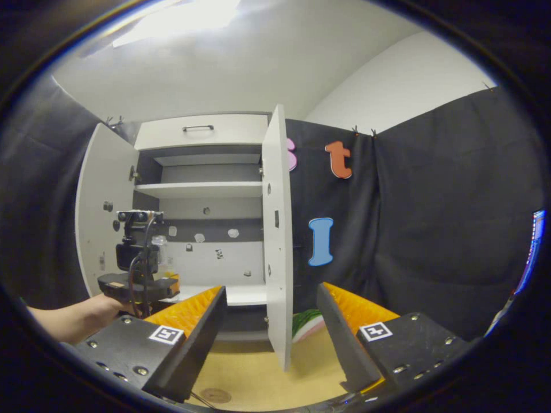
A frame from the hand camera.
Depth reading at point (336,159)? Measure in centimetres.

108.3

What distance separates point (377,293) from the camera? Measure in centimetres.

98.3

Farther one, point (310,182) or point (348,124)?

point (348,124)

Is point (202,232) at a shallower depth than point (162,88)? (yes/no)

yes

Please tell me the depth of point (245,109) as seen from the camera. Measure in centimetres.

237.6

